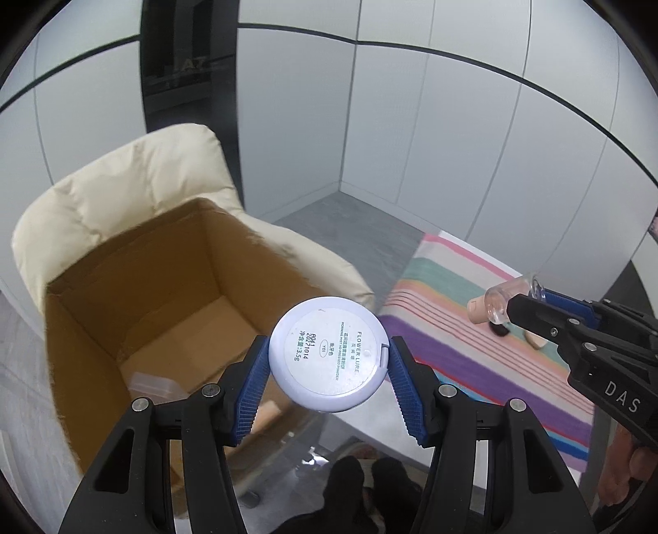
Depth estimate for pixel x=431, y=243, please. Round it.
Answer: It's about 57 centimeters away.
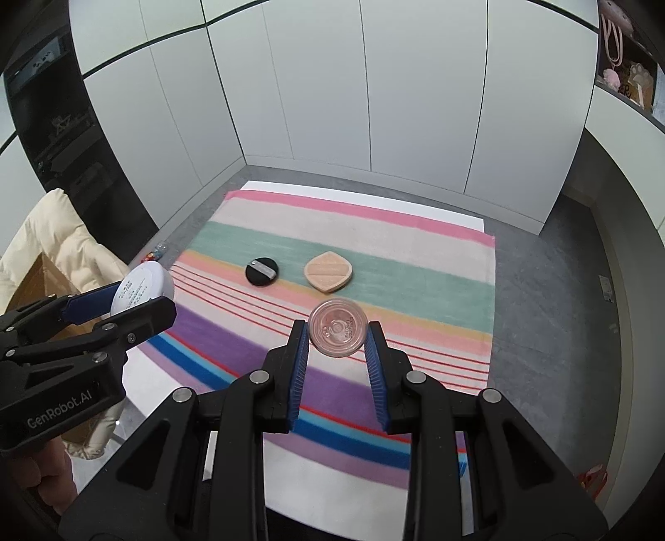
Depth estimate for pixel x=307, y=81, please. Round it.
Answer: It's about 95 centimeters away.
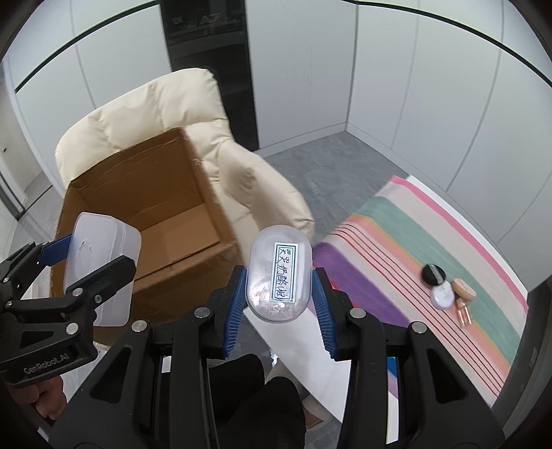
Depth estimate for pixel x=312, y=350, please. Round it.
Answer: It's about 27 centimeters away.
